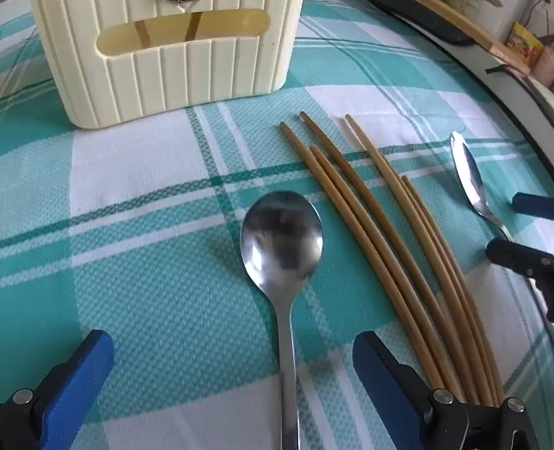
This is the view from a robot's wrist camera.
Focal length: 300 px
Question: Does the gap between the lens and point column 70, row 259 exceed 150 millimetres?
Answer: No.

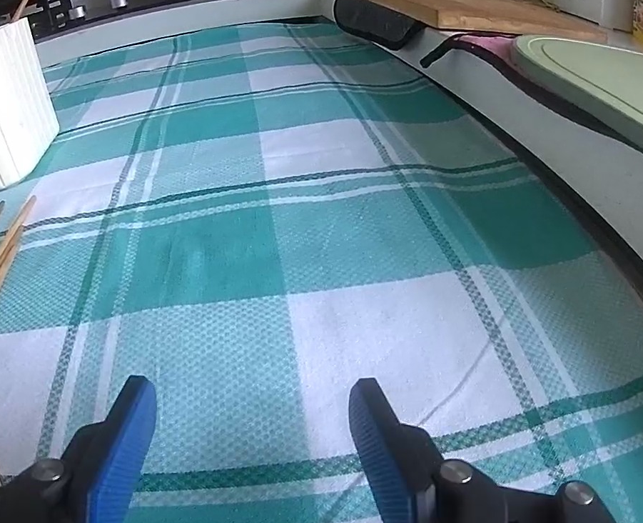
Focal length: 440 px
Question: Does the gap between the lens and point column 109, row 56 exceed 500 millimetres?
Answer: Yes.

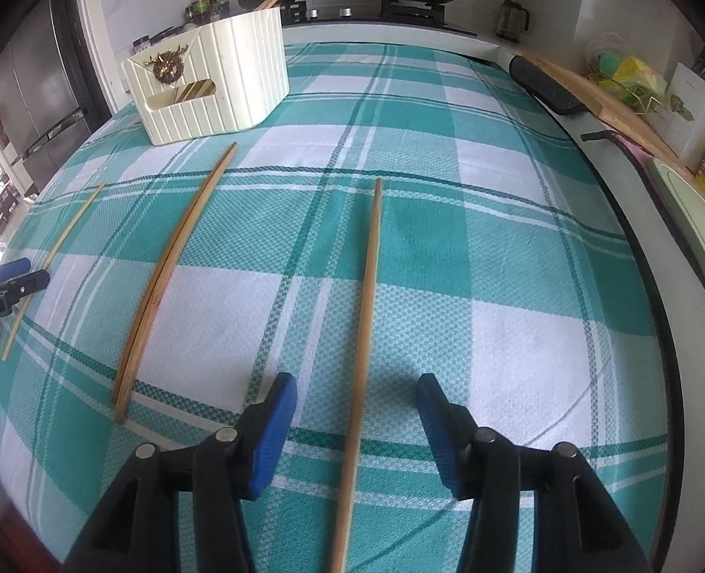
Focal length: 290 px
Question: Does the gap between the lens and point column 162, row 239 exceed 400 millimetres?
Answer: No.

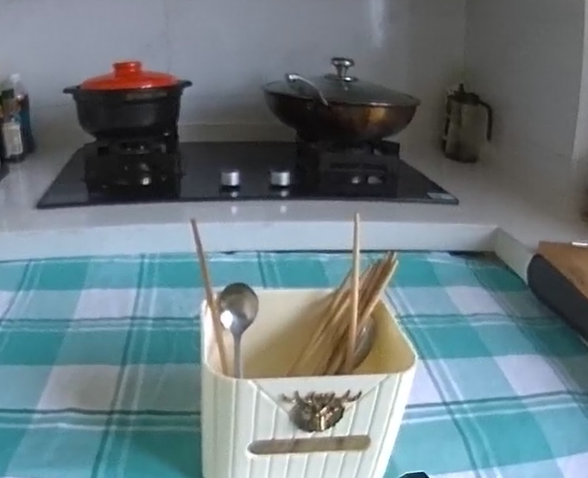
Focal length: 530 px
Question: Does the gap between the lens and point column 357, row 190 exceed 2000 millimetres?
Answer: No.

